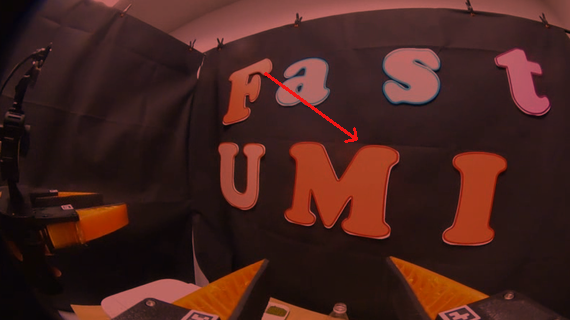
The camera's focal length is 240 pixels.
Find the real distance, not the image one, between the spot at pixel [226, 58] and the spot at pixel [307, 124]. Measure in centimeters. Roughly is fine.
68
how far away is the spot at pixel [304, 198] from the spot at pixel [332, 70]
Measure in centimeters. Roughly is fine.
50
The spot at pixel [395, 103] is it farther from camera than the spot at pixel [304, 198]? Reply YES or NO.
NO
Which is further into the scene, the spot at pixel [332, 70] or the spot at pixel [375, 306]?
spot at pixel [332, 70]
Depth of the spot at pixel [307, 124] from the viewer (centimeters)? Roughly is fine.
74
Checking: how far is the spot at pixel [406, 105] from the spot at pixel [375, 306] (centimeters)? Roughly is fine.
73
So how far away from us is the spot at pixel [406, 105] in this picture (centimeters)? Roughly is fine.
58
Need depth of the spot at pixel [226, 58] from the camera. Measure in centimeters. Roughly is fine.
106
